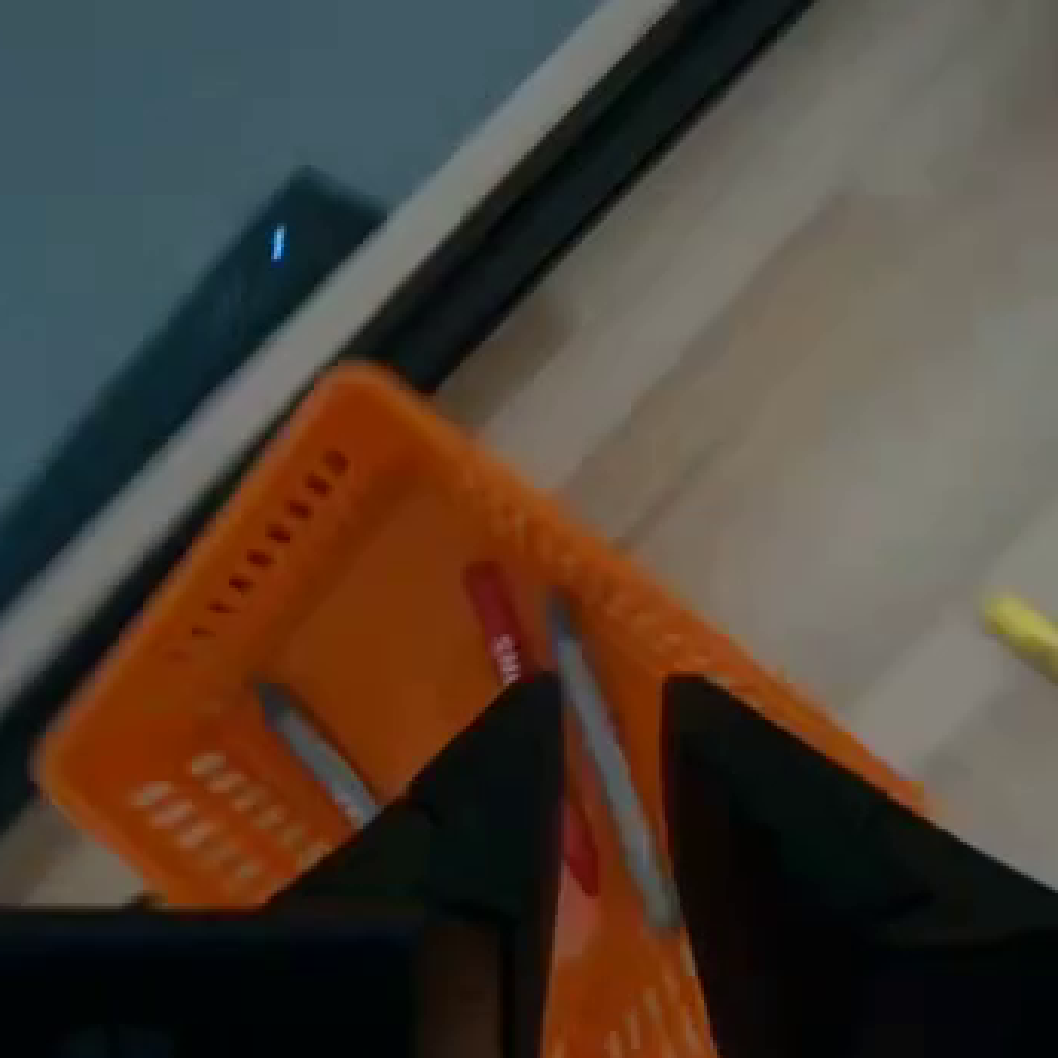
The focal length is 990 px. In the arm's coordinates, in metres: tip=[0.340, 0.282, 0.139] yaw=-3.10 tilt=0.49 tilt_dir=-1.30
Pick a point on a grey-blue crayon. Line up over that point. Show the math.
Grey-blue crayon: at (626, 821)
Where the gripper would land: (650, 704)
Error right in the image ≈ -0.006 m
Error up in the image ≈ -0.028 m
Image right, in the arm's axes = (cos(yaw), sin(yaw)) = (cos(-3.10), sin(-3.10)) = (-0.999, -0.042)
Image up, in the arm's axes = (-sin(yaw), cos(yaw)) = (0.042, -0.999)
Move = error right × image right + error up × image up = -0.006 × (-0.999, -0.042) + (-0.028) × (0.042, -0.999) = (0.005, 0.028) m
New position = tip + move = (0.340, 0.282) + (0.005, 0.028) = (0.345, 0.310) m
Distance to move = √(0.005² + 0.028²) = 0.028 m
Lined up already (within 0.02 m)? 0.028 ≥ 0.02, so no
